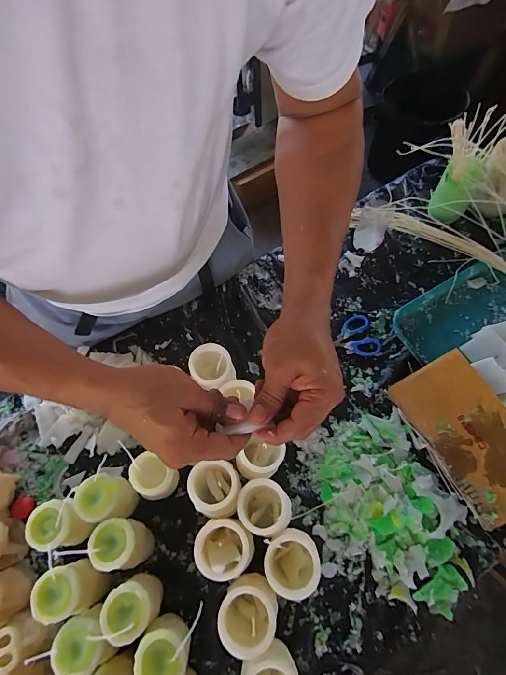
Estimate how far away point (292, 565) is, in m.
0.387
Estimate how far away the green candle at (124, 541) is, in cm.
42.0
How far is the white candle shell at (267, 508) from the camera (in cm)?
45.3
